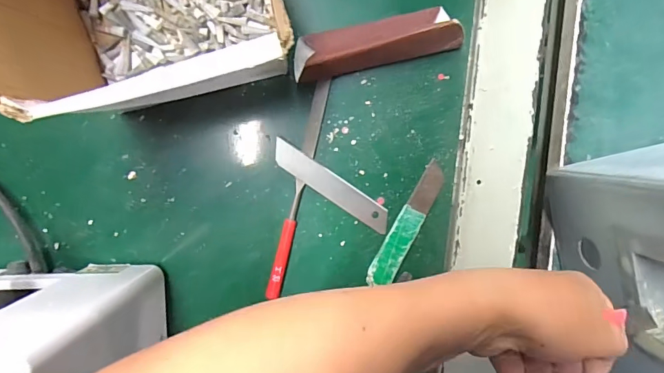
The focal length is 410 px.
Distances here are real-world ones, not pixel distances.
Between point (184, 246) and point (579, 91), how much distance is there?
32.4 centimetres

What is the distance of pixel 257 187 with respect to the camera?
0.308 meters

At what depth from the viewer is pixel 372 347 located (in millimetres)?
164

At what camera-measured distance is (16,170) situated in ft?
0.995

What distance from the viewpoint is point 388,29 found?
29.2 centimetres

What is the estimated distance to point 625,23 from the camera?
315mm

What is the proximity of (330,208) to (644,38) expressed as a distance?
273 mm

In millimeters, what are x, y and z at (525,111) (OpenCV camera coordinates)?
(141, -54, 301)

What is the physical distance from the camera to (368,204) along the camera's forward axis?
311 millimetres

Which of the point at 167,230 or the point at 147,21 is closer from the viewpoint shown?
the point at 147,21

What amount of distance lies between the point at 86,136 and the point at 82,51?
66mm

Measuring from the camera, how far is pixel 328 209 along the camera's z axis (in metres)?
0.311

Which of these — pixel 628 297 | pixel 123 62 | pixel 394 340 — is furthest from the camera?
pixel 123 62

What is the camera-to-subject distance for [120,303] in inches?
9.36

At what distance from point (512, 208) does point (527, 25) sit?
133 mm

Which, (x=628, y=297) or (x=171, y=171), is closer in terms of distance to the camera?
(x=628, y=297)

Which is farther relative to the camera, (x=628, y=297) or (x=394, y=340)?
(x=628, y=297)

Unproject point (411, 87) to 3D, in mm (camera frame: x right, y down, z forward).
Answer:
(58, -73, 304)

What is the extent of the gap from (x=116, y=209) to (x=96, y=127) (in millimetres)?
61

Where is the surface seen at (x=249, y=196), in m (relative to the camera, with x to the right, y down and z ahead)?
(-0.061, 0.007, 0.309)

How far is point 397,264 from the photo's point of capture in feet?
1.027

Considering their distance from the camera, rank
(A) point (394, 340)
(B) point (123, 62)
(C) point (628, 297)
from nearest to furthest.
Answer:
(A) point (394, 340) < (C) point (628, 297) < (B) point (123, 62)

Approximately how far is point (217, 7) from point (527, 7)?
8.51 inches
